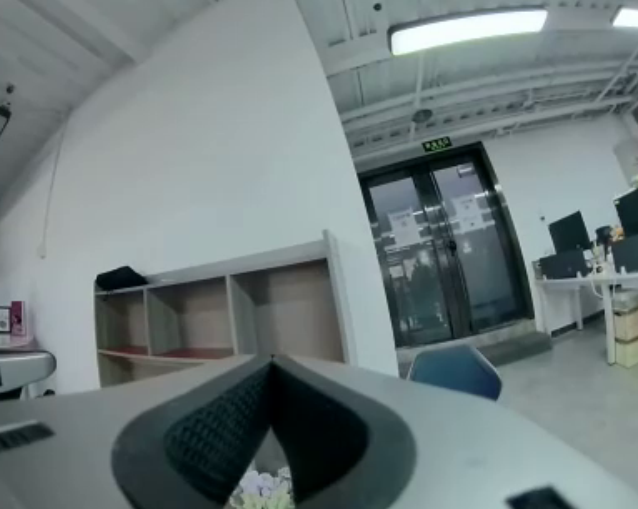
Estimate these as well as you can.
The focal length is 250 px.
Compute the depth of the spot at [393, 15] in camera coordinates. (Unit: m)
1.31 m, roughly.
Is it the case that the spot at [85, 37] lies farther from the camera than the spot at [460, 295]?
Nope
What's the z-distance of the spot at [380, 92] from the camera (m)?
The camera is 2.09 m from the spot at [380, 92].
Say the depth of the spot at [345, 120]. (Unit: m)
Close to 2.24 m.
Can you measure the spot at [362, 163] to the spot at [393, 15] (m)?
About 1.89 m apart.
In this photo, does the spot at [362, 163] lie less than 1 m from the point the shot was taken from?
Nope
